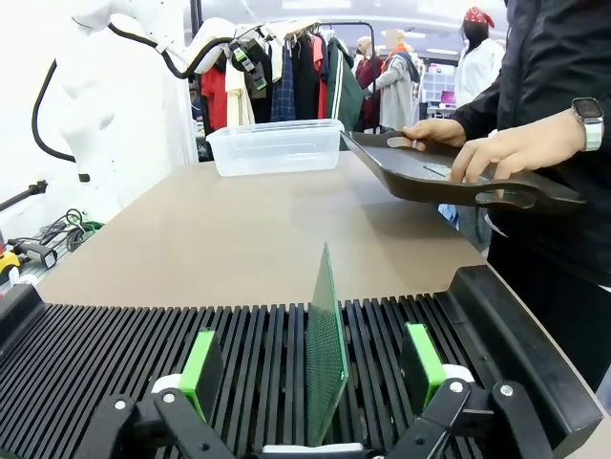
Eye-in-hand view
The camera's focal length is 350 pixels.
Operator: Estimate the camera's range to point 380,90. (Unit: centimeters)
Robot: Its depth is about 293.9 cm.
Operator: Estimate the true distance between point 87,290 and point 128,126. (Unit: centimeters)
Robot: Approximately 177.7 cm.
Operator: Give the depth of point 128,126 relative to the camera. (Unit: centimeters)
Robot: 177.3 cm or so.
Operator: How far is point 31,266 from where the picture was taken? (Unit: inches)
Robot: It's about 27.8 in away.
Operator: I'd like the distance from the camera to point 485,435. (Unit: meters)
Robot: Around 0.085 m.
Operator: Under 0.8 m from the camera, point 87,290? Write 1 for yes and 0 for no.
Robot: 1
